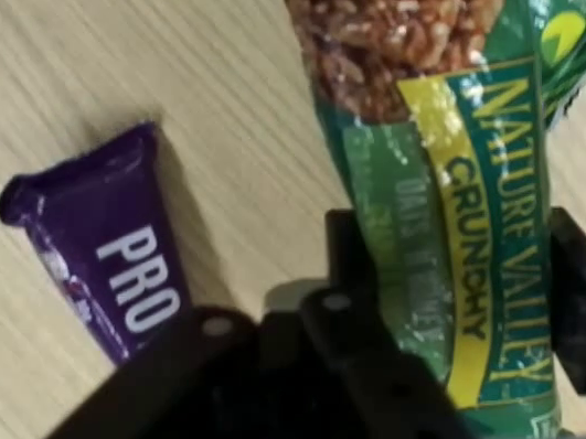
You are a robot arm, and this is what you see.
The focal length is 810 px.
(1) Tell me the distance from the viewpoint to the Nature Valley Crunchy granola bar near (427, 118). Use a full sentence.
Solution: The depth of the Nature Valley Crunchy granola bar near (427, 118) is 13.7 centimeters.
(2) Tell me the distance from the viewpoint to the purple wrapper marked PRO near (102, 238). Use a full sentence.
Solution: The depth of the purple wrapper marked PRO near (102, 238) is 22.3 centimeters.
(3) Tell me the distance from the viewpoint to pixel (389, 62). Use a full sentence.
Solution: The depth of pixel (389, 62) is 13.3 centimeters.
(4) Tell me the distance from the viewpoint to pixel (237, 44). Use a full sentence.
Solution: The depth of pixel (237, 44) is 23.0 centimeters.
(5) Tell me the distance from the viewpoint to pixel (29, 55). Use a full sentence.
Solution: The depth of pixel (29, 55) is 23.4 centimeters.
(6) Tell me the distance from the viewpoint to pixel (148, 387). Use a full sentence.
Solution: The depth of pixel (148, 387) is 10.7 centimeters.
